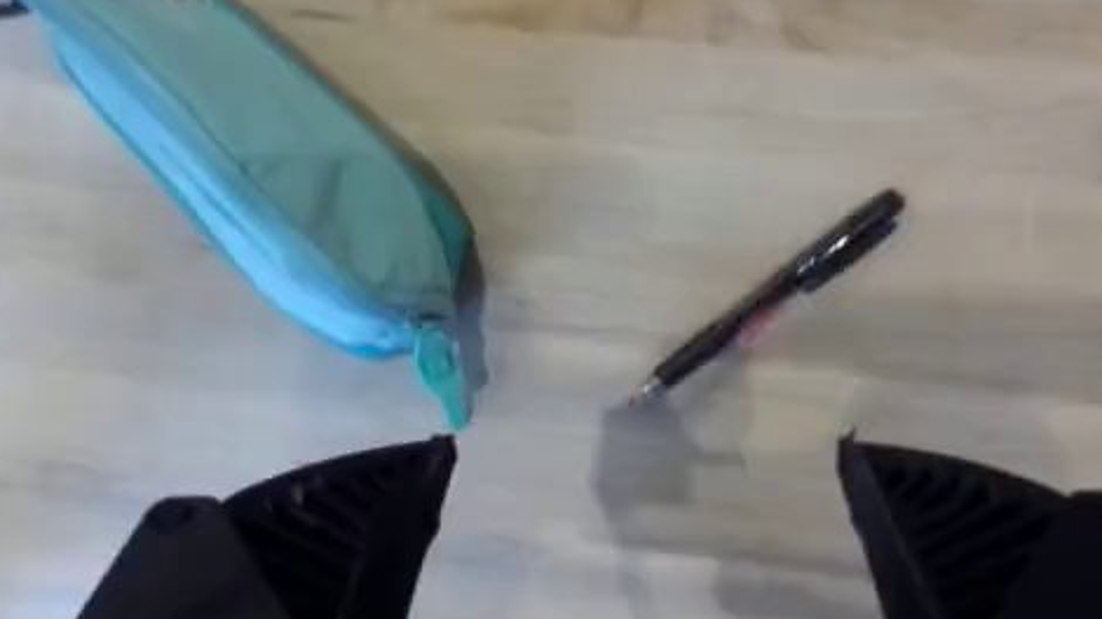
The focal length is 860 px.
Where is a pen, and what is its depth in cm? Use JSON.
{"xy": [781, 289], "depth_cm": 36.5}
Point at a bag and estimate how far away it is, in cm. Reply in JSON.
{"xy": [254, 162], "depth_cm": 30.9}
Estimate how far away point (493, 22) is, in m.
0.387
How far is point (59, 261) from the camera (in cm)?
41.8
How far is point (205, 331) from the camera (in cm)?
40.8
